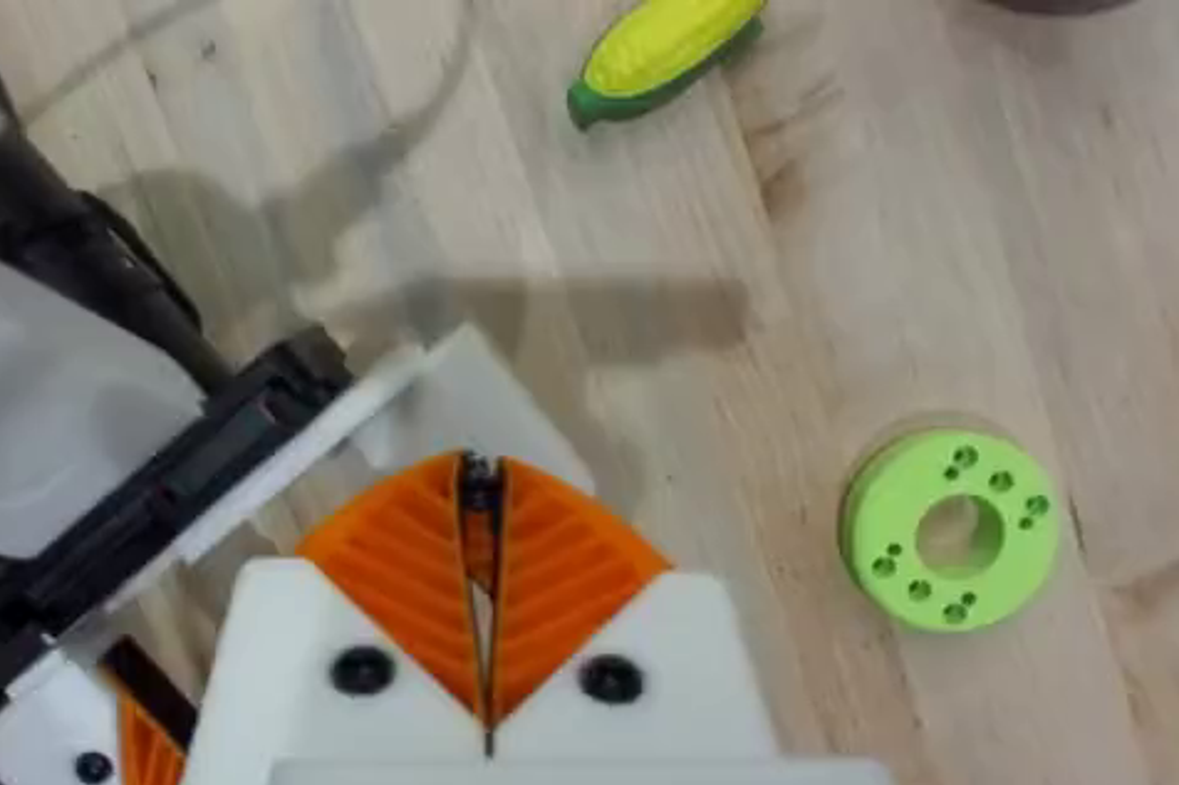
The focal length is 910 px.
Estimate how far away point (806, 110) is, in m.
0.382
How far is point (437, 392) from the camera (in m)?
0.215
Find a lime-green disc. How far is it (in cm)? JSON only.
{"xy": [944, 471], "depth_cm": 38.4}
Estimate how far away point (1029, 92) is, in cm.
38.0
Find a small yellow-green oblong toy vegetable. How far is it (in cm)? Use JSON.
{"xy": [632, 70], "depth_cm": 35.0}
